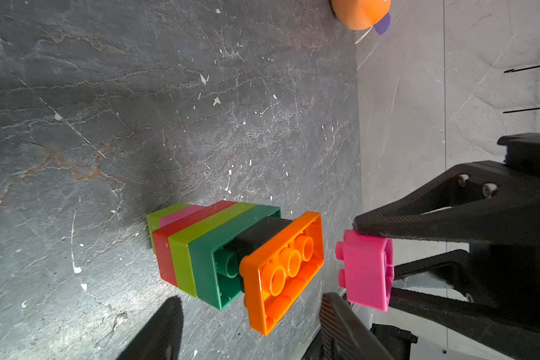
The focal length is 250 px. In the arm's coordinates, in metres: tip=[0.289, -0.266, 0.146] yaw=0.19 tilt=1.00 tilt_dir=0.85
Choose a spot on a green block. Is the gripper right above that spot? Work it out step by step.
Green block: pixel (206, 251)
Spot straight below the gripper: (111, 256)
Error right in the image ≈ 0.003 m
Error up in the image ≈ 0.017 m
Image right, in the arm's axes = (cos(yaw), sin(yaw)) = (cos(0.19), sin(0.19)) = (0.982, 0.189)
Image up, in the arm's axes = (-sin(yaw), cos(yaw)) = (-0.189, 0.982)
Move = error right × image right + error up × image up = 0.003 × (0.982, 0.189) + 0.017 × (-0.189, 0.982) = (0.000, 0.017) m
Target = tip + move = (0.289, -0.266) + (0.000, 0.017) = (0.289, -0.249) m
Length of the move = √(0.000² + 0.017²) = 0.017 m
Lined up (within 0.02 m)? 0.017 < 0.02, so yes
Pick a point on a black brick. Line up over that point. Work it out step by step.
Black brick: pixel (259, 234)
Spot straight below the gripper: (111, 256)
Error right in the image ≈ 0.027 m
Error up in the image ≈ 0.022 m
Image right, in the arm's axes = (cos(yaw), sin(yaw)) = (cos(0.19), sin(0.19)) = (0.982, 0.189)
Image up, in the arm's axes = (-sin(yaw), cos(yaw)) = (-0.189, 0.982)
Move = error right × image right + error up × image up = 0.027 × (0.982, 0.189) + 0.022 × (-0.189, 0.982) = (0.022, 0.027) m
Target = tip + move = (0.289, -0.266) + (0.022, 0.027) = (0.311, -0.239) m
Length of the move = √(0.022² + 0.027²) = 0.035 m
Lined up before the move (within 0.02 m)? 0.035 ≥ 0.02, so no
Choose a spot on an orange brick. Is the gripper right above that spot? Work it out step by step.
Orange brick: pixel (286, 271)
Spot straight below the gripper: (111, 256)
Error right in the image ≈ 0.027 m
Error up in the image ≈ 0.008 m (as if seen from straight overhead; perspective puts the point's pixel below the landing spot)
Image right, in the arm's axes = (cos(yaw), sin(yaw)) = (cos(0.19), sin(0.19)) = (0.982, 0.189)
Image up, in the arm's axes = (-sin(yaw), cos(yaw)) = (-0.189, 0.982)
Move = error right × image right + error up × image up = 0.027 × (0.982, 0.189) + 0.008 × (-0.189, 0.982) = (0.025, 0.013) m
Target = tip + move = (0.289, -0.266) + (0.025, 0.013) = (0.314, -0.253) m
Length of the move = √(0.025² + 0.013²) = 0.028 m
Lined up (within 0.02 m)? 0.028 ≥ 0.02, so no
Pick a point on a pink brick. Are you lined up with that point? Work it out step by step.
Pink brick: pixel (367, 270)
Spot straight below the gripper: (111, 256)
Error right in the image ≈ 0.057 m
Error up in the image ≈ 0.006 m (as if seen from straight overhead; perspective puts the point's pixel below the landing spot)
Image right, in the arm's axes = (cos(yaw), sin(yaw)) = (cos(0.19), sin(0.19)) = (0.982, 0.189)
Image up, in the arm's axes = (-sin(yaw), cos(yaw)) = (-0.189, 0.982)
Move = error right × image right + error up × image up = 0.057 × (0.982, 0.189) + 0.006 × (-0.189, 0.982) = (0.055, 0.017) m
Target = tip + move = (0.289, -0.266) + (0.055, 0.017) = (0.344, -0.249) m
Length of the move = √(0.055² + 0.017²) = 0.058 m
Lined up (within 0.02 m)? 0.058 ≥ 0.02, so no
